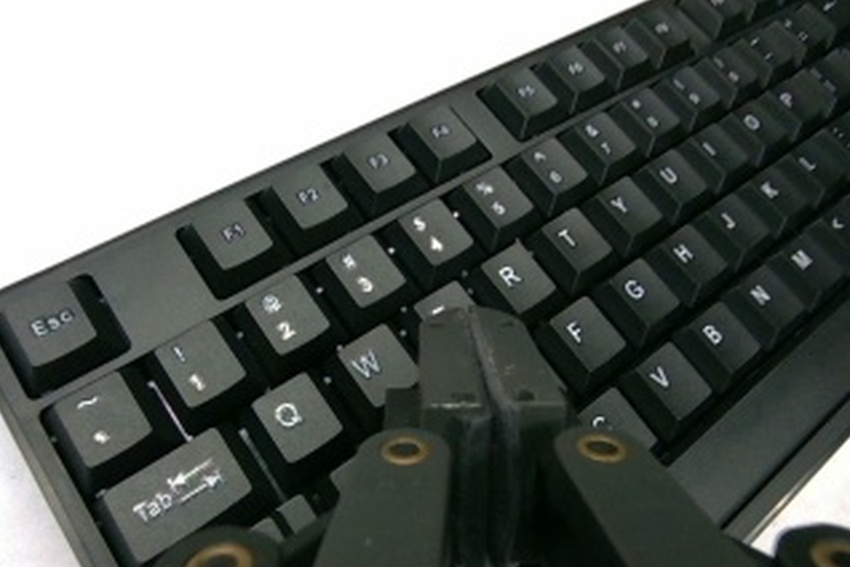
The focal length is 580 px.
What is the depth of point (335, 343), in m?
0.120
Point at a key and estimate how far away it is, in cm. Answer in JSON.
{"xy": [54, 324], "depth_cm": 10.9}
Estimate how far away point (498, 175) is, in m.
0.140
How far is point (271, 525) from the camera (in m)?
0.102
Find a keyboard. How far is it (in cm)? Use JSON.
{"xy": [688, 188], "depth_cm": 15.0}
